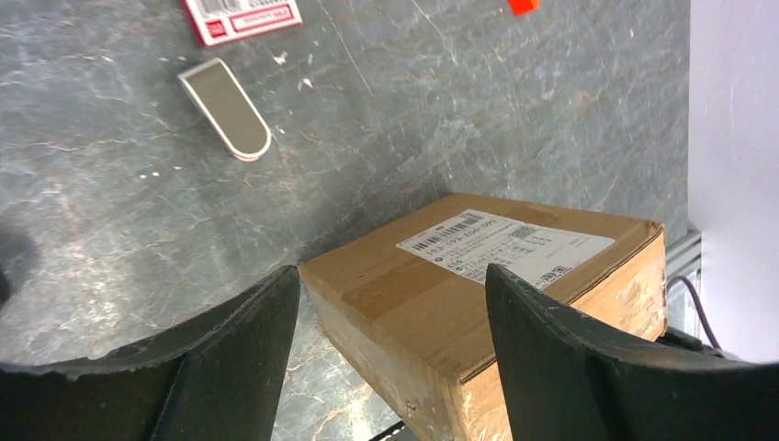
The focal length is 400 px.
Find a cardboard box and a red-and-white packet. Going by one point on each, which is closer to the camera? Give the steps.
Cardboard box: pixel (401, 307), depth ≈ 22.3 cm
Red-and-white packet: pixel (228, 20), depth ≈ 25.4 cm
Comparison: 22.3 < 25.4
Closer to the camera: cardboard box
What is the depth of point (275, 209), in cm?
30.4
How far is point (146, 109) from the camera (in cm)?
25.2
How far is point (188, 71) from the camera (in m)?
0.240
